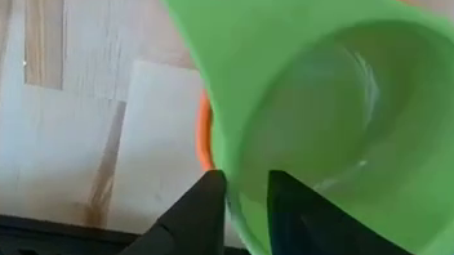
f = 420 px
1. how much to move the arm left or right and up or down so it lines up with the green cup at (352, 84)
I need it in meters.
right by 0.036 and up by 0.019
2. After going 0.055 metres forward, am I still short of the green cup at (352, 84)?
no
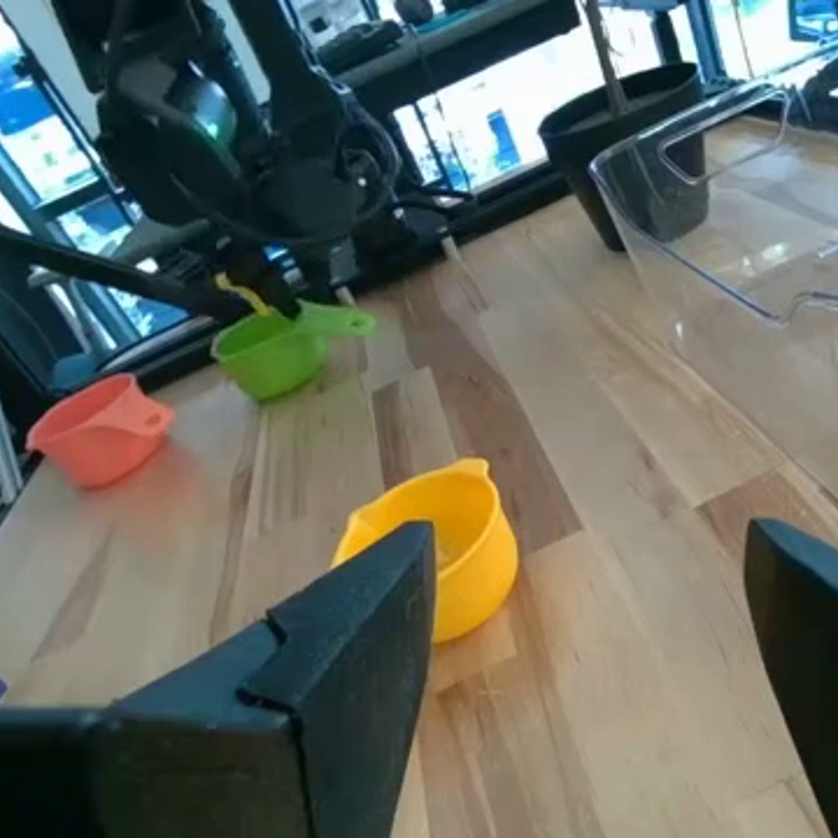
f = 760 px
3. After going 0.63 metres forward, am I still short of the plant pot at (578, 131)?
no
